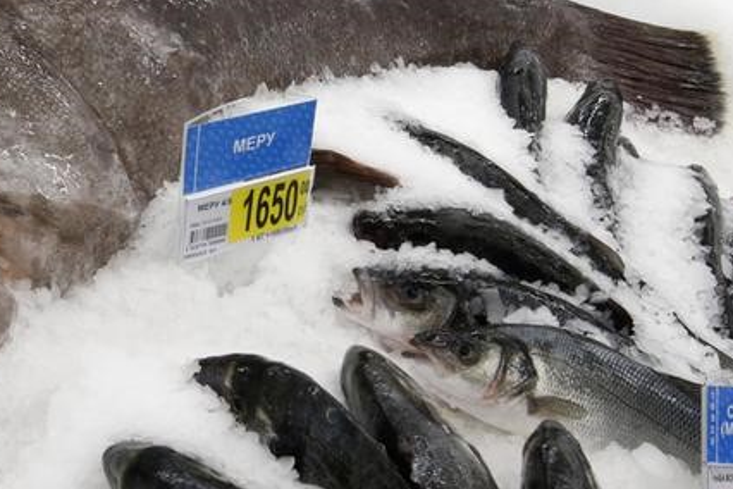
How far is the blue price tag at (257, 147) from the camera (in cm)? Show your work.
Edges: (182, 159), (313, 128)
Physical size ≈ 19.4 cm
Size in pixels = √((313 - 182)² + (159 - 128)²) = 135 px
Focal length ≈ 990 px
Depth = focal length · physical size / size in pixels = 990 · 19.4 / 135 = 142.3 cm
